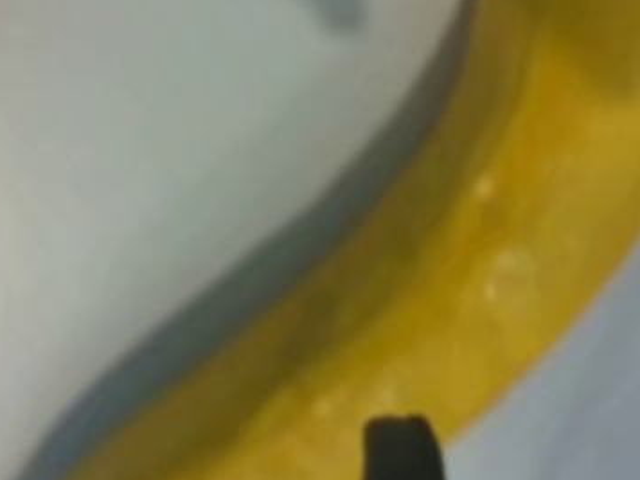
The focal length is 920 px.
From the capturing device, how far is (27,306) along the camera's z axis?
0.209 metres

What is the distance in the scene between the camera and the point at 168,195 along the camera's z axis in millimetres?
205

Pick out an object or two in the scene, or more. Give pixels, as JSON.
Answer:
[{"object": "banana", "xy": [509, 254]}]

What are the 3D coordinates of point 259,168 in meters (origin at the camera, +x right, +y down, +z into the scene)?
(-0.014, -0.016, 0.207)

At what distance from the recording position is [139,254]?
0.687ft

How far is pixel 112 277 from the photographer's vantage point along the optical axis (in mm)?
210

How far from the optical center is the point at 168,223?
20.8 centimetres

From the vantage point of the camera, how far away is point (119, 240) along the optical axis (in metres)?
0.207

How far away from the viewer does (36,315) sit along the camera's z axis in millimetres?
210

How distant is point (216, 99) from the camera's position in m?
0.199

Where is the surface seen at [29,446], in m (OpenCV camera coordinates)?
(-0.070, 0.050, 0.222)
